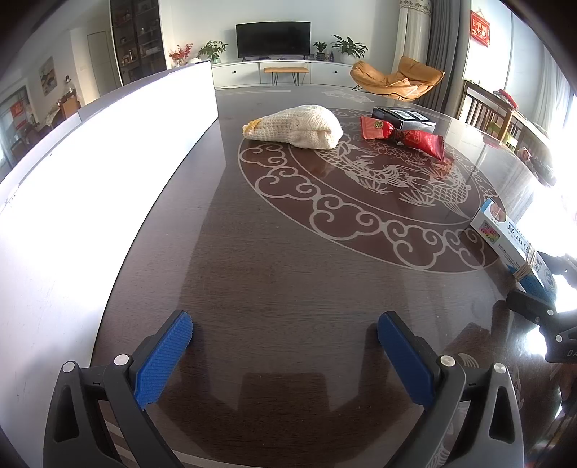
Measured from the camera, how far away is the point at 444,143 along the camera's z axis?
26.0 cm

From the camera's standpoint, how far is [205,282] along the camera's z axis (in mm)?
123

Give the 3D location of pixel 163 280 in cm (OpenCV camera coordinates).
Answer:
(-7.4, 2.0, 12.3)

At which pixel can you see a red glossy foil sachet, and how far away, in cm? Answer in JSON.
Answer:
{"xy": [404, 139], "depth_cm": 22.1}

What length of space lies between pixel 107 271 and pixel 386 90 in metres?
1.96

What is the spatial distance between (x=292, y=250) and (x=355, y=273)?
41 millimetres

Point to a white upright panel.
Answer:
(90,173)

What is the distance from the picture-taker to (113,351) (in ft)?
0.30

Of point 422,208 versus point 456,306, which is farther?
point 422,208

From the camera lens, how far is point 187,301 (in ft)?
0.38

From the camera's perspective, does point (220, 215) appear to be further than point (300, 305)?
Yes

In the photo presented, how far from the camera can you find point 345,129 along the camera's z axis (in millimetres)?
249

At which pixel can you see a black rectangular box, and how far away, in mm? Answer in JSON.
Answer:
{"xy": [408, 119], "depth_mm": 228}

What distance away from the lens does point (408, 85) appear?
114.8cm

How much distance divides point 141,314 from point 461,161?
1.323 feet

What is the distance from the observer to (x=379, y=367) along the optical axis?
9.2 centimetres

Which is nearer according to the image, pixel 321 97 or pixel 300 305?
pixel 300 305

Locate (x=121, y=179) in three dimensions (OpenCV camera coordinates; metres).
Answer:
(-0.110, -0.048, 0.117)

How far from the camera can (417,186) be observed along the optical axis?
0.590ft

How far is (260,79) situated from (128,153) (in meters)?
2.80
